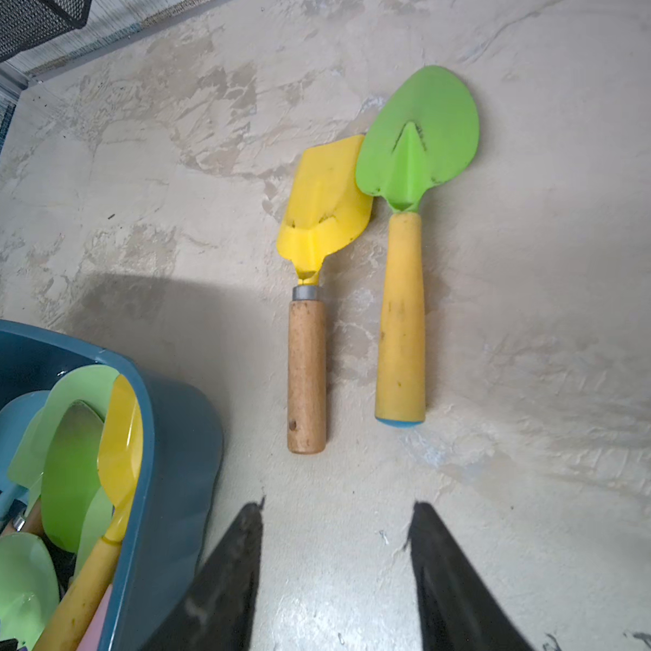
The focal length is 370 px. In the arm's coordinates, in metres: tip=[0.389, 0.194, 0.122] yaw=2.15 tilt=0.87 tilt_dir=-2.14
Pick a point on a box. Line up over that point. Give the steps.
Box: pixel (170, 451)
Going straight down, the gripper lands at: (428, 491)
Error right in the image ≈ -0.116 m
Error up in the image ≈ 0.016 m
Image right, in the arm's axes = (cos(yaw), sin(yaw)) = (cos(2.15), sin(2.15)) = (-0.547, 0.837)
Image up, in the arm's axes = (-sin(yaw), cos(yaw)) = (-0.837, -0.547)
Move = error right · image right + error up · image up = -0.116 · (-0.547, 0.837) + 0.016 · (-0.837, -0.547) = (0.050, -0.106) m
Target = tip + move = (0.389, 0.194) + (0.050, -0.106) = (0.439, 0.088) m
Length of the move = √(0.050² + (-0.106)²) = 0.117 m
Lined up to begin with (within 0.02 m)? 0.117 ≥ 0.02, so no
